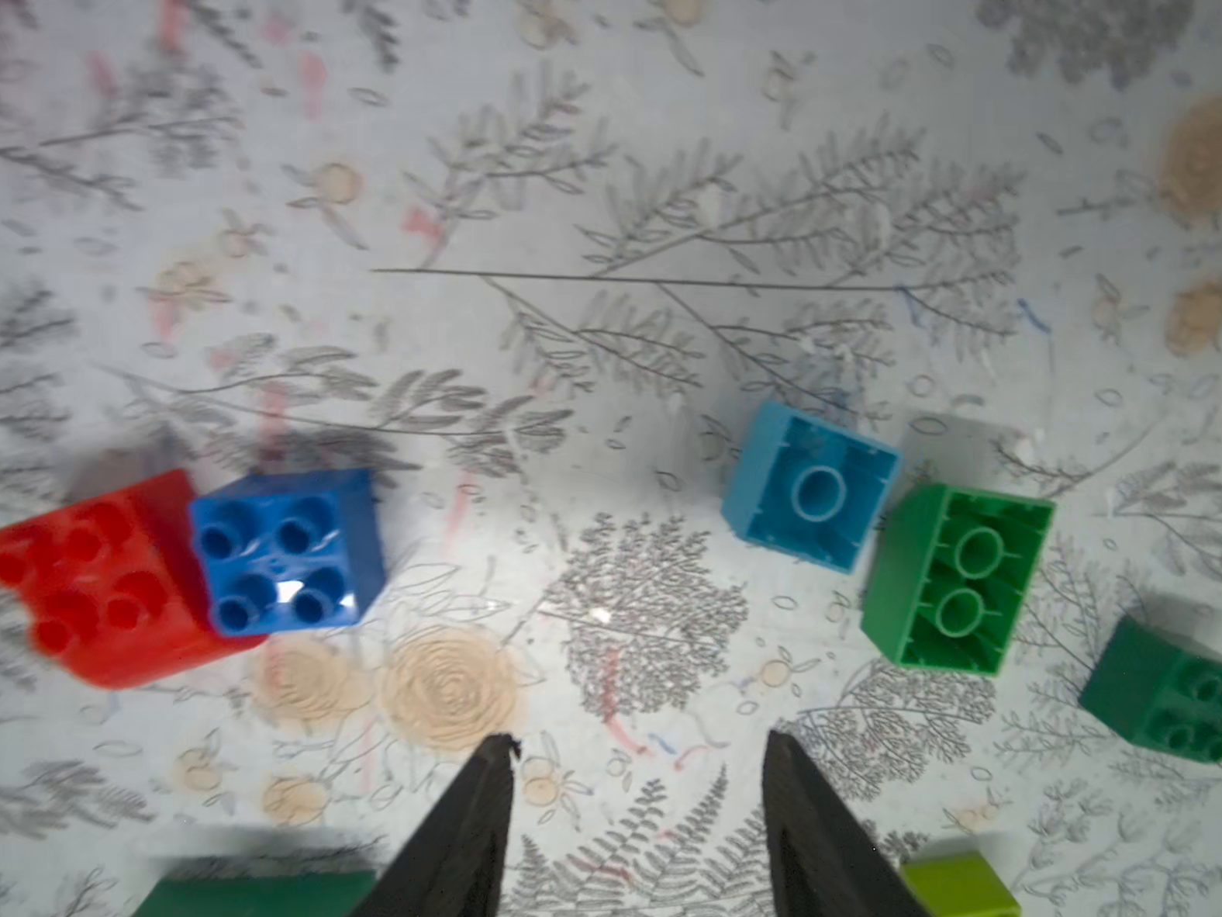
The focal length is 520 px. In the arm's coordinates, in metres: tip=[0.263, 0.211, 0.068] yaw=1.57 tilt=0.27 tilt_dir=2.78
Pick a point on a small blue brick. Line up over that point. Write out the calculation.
Small blue brick: at (812, 479)
Going straight down, the gripper lands at: (620, 607)
Gap right in the image ≈ 0.047 m
Gap up in the image ≈ 0.039 m
Image right, in the arm's axes = (cos(yaw), sin(yaw)) = (cos(1.57), sin(1.57)) = (0.001, 1.000)
Image up, in the arm's axes = (-sin(yaw), cos(yaw)) = (-1.000, 0.001)
Move = gap right * image right + gap up * image up = 0.047 * (0.001, 1.000) + 0.039 * (-1.000, 0.001) = (-0.039, 0.047) m
Target = tip + move = (0.263, 0.211) + (-0.039, 0.047) = (0.224, 0.258) m
Length of the move = sqrt((-0.039)^2 + 0.047^2) = 0.061 m
Lined up before the move (within 0.02 m)? 0.061 >= 0.02, so no
